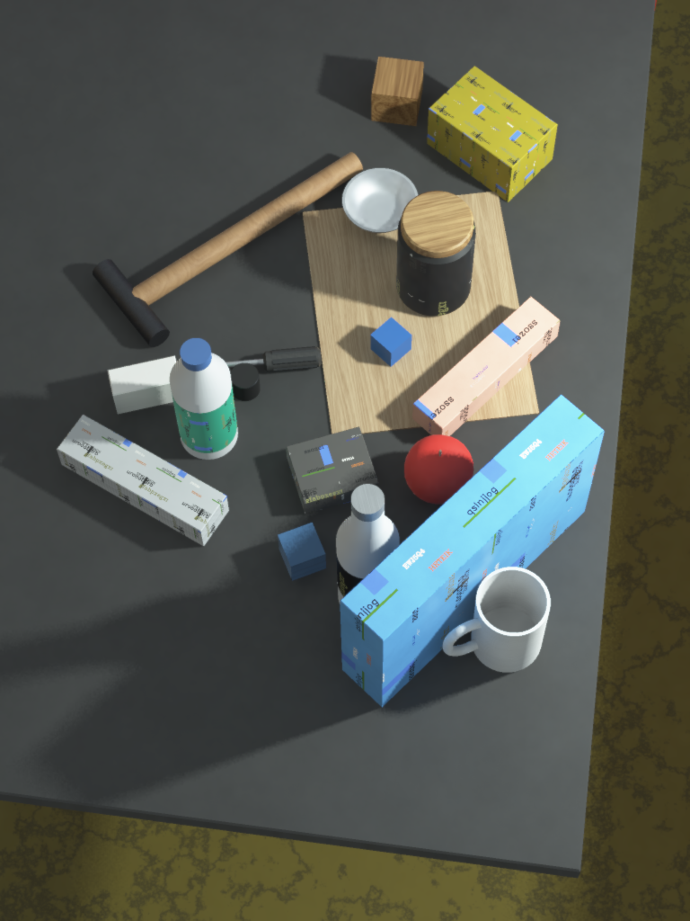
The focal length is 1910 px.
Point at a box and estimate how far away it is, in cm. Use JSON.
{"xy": [490, 133], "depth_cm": 209.4}
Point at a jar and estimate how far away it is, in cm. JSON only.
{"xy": [435, 253], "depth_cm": 195.5}
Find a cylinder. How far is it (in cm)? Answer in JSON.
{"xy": [245, 381], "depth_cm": 200.6}
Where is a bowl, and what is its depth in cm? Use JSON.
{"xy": [377, 199], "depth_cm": 213.1}
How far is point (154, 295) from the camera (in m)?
2.065
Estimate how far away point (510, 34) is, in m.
2.237
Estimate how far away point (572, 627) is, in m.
1.914
